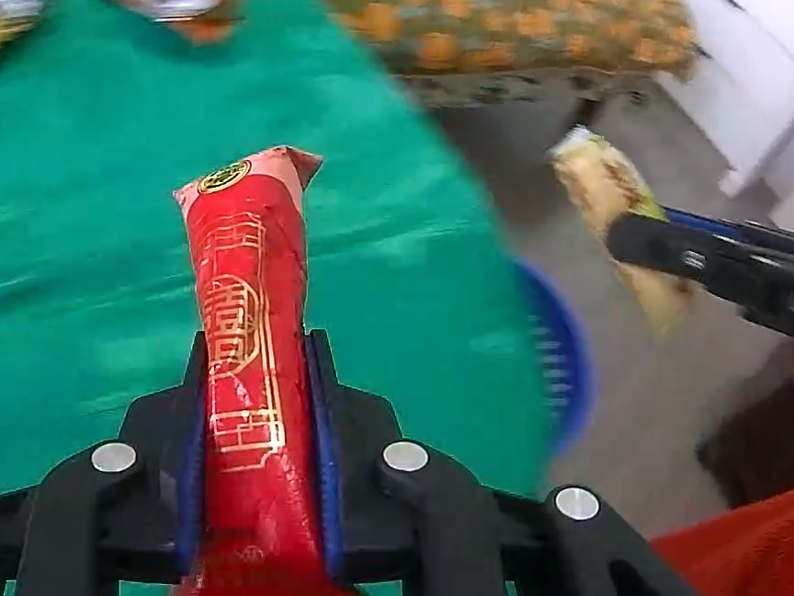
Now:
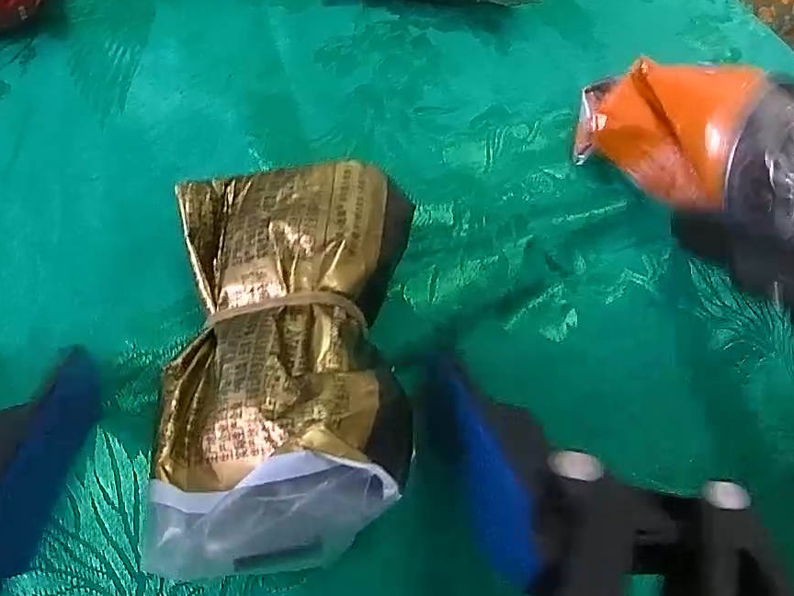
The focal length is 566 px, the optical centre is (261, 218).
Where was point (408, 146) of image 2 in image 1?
out of view
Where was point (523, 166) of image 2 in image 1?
out of view
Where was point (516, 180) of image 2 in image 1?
out of view
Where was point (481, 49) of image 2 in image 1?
out of view
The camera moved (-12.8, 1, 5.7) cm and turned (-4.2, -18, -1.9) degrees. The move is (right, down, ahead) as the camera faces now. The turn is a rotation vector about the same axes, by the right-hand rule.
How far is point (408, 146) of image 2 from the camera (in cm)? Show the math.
Same point in image 1: out of view, so can't triangulate
Depth by eye ≈ 16.1 cm
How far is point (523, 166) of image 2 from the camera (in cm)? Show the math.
Same point in image 1: out of view, so can't triangulate
Depth by eye ≈ 15.7 cm
